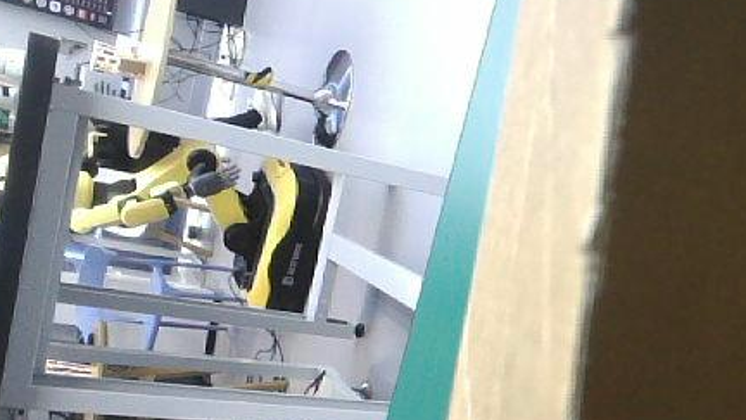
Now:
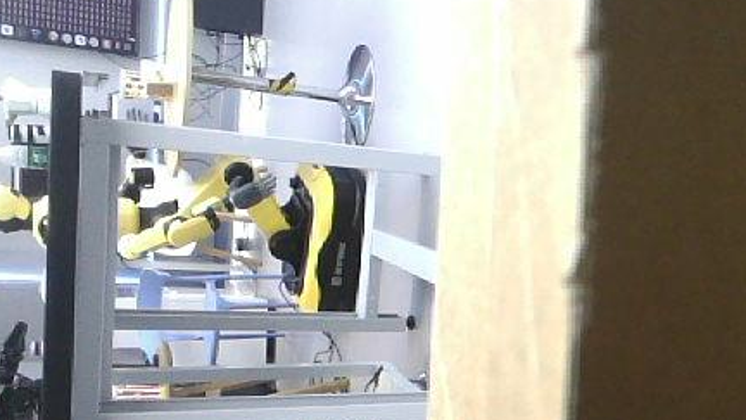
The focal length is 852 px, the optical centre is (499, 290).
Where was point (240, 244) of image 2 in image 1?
[193, 232]
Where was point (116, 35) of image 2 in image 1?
[92, 6]
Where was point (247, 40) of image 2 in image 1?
[226, 30]
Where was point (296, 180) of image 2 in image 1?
[259, 175]
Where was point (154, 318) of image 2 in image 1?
[97, 296]
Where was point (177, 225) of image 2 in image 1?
[132, 204]
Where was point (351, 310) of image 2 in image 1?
[300, 311]
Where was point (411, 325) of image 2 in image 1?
[360, 334]
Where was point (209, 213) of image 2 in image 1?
[167, 196]
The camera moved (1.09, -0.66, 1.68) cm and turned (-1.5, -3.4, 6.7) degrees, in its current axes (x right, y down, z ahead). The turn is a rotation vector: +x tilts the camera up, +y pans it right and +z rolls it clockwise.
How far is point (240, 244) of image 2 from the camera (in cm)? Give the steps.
In image 1: (193, 232)
Lens distortion: small
Corrected for the turn = (193, 232) rotated by (1.5, 3.4, -6.7) degrees = (243, 244)
Disparity in x = 243 - 240 = 3 px, too small to triangulate
Depth by eye ≈ 453.1 cm
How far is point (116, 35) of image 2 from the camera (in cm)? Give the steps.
In image 1: (92, 6)
Lens distortion: small
Corrected for the turn = (92, 6) rotated by (1.5, 3.4, -6.7) degrees = (119, 35)
Disparity in x = 119 - 116 = 3 px, too small to triangulate
Depth by eye ≈ 552.8 cm
